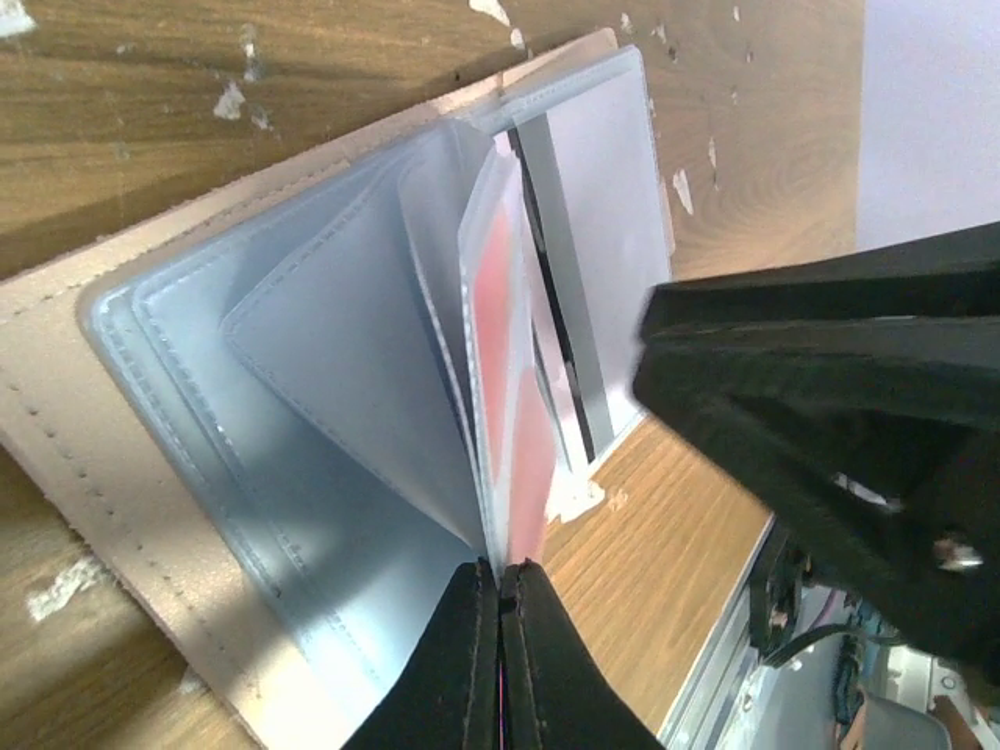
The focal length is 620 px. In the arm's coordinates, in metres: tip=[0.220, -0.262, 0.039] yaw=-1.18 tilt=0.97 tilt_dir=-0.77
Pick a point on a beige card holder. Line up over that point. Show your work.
Beige card holder: pixel (71, 428)
Spot straight below the gripper: (382, 560)
Gap right in the picture: about -0.047 m
Gap up in the picture: about 0.031 m
Picture right, in the arm's axes = (cos(yaw), sin(yaw)) = (cos(-1.18), sin(-1.18)) = (0.381, -0.925)
Picture up, in the arm's axes = (-sin(yaw), cos(yaw)) = (0.925, 0.381)
Move = gap right * picture right + gap up * picture up = -0.047 * (0.381, -0.925) + 0.031 * (0.925, 0.381) = (0.011, 0.055) m
Goal = tip + move = (0.220, -0.262) + (0.011, 0.055) = (0.231, -0.207) m
Distance to move = sqrt(0.011^2 + 0.055^2) = 0.056 m
Lined up to begin with (within 0.02 m)? 0.056 >= 0.02, so no
